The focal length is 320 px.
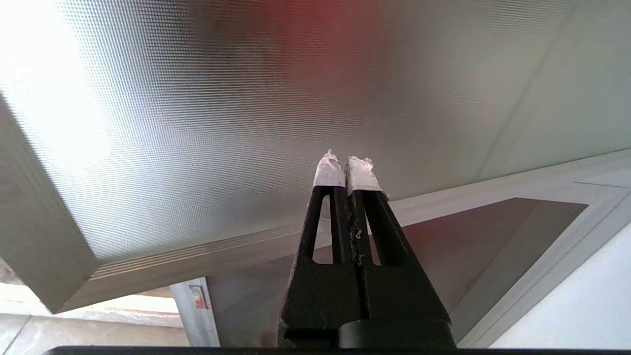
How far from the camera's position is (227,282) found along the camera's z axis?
56.6 centimetres

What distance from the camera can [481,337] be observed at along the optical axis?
26.60 inches

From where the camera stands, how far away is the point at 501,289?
564 mm

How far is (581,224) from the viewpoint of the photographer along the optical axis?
436mm

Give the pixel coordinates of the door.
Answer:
[246,109]

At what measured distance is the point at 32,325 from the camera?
1029 mm

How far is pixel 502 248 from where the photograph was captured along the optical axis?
48.5 cm

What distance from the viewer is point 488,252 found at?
1.651 feet

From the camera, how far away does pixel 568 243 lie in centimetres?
46.2
